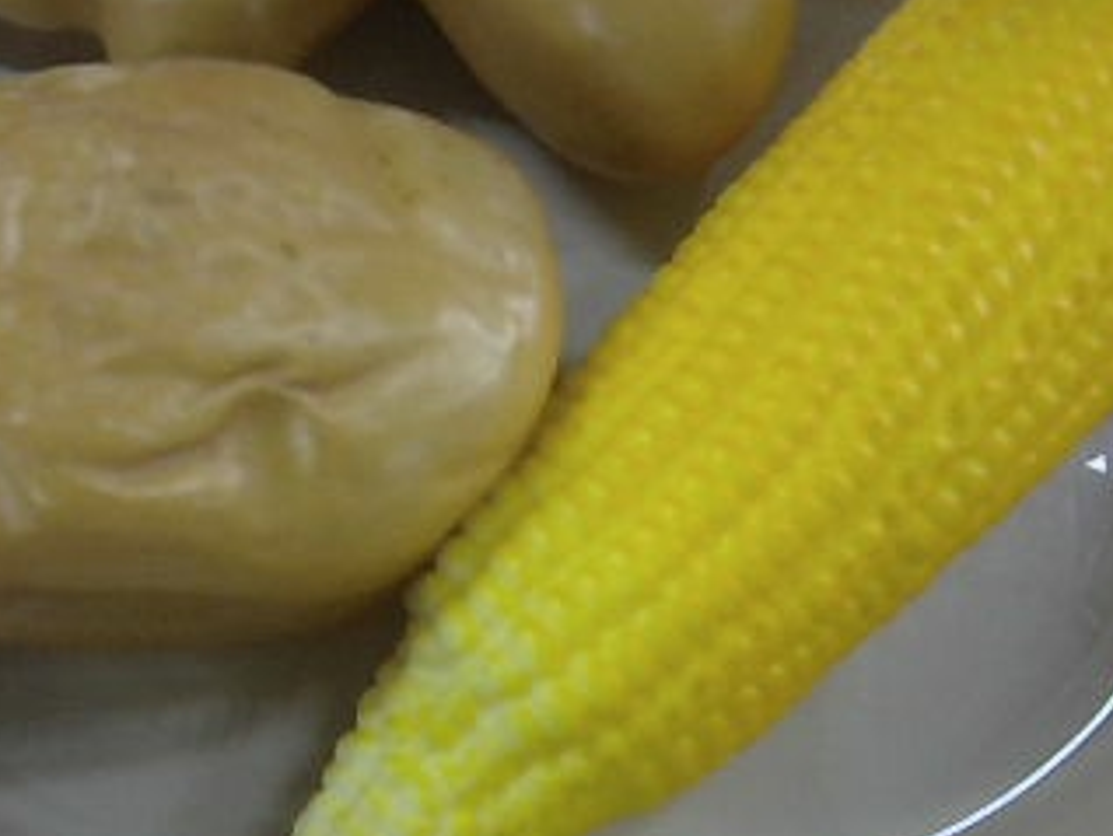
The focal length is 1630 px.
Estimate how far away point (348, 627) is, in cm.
19.0
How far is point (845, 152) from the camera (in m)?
0.182
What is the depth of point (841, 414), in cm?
17.0
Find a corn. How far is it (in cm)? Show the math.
Location: (978, 239)
Endpoints: (730, 191), (1034, 480)
Apparent span = √((1034 - 730)² + (480 - 191)²) = 419 px
Real span ≈ 4.7 cm
Distance from the camera = focal length · real span / apparent span = 1630 · 4.7 / 419 = 18.3 cm
